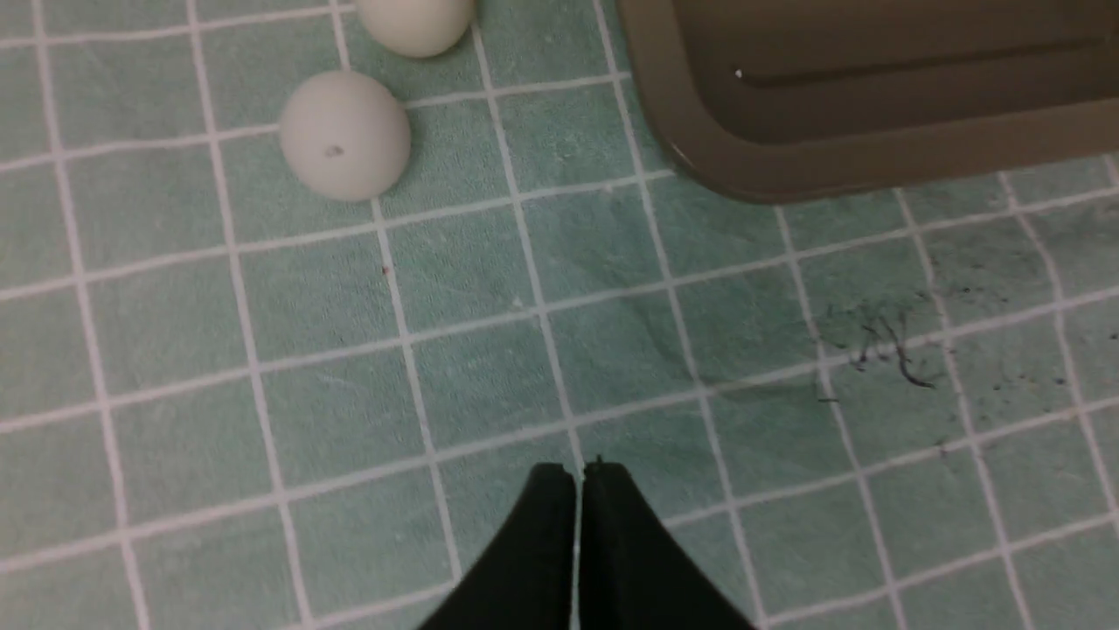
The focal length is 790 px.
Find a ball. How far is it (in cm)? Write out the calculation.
Pixel: (344, 121)
Opposite edges: (300, 181), (389, 92)
Apparent size = √((389 − 300)² + (181 − 92)²) = 126 px
Actual size ≈ 3.9 cm
Depth = focal length × actual size ÷ apparent size = 790 × 3.9 ÷ 126 = 24.5 cm
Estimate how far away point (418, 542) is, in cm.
25.3
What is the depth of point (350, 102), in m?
0.237
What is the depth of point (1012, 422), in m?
0.291
